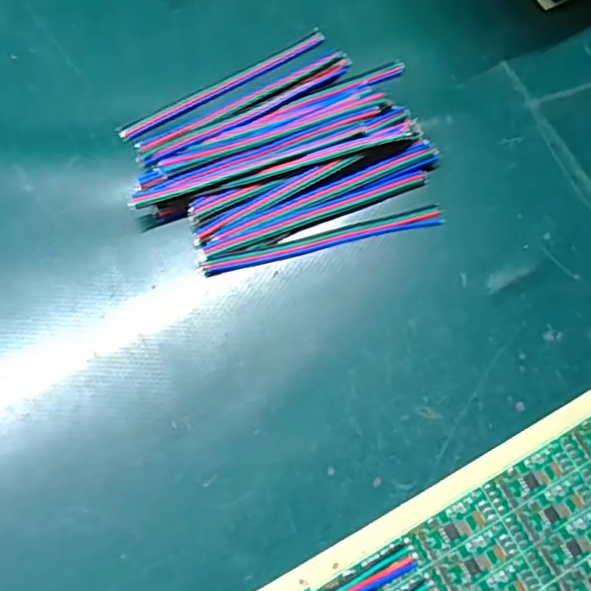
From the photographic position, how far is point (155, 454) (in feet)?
0.721

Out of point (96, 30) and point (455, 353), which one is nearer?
point (455, 353)

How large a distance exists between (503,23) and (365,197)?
0.378 feet

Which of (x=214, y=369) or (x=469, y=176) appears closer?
(x=214, y=369)

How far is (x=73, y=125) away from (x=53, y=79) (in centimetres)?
2.4

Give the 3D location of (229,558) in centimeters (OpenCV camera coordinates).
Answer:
(-2.2, 8.9, 21.2)

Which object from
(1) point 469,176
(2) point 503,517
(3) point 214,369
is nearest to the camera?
(2) point 503,517

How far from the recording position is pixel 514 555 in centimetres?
20.4

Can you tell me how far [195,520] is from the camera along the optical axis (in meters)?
0.215

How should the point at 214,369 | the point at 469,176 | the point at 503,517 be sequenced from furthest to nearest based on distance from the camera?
the point at 469,176
the point at 214,369
the point at 503,517

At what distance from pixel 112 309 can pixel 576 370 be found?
177 mm

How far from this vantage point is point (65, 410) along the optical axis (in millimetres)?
222

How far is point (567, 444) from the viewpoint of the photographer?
216mm

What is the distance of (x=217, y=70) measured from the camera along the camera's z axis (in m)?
0.272

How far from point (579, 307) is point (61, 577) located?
21.2 cm

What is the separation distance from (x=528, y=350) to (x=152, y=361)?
14.2cm

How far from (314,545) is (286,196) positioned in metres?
0.128

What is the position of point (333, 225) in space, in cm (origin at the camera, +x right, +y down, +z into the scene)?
(1.5, -2.8, 25.2)

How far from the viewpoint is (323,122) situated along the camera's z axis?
0.823 feet

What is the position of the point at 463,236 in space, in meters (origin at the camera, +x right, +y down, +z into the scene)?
(0.067, -0.024, 0.253)

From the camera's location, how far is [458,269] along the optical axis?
249 millimetres

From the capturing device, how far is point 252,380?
0.228 meters

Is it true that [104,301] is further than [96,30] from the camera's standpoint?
No
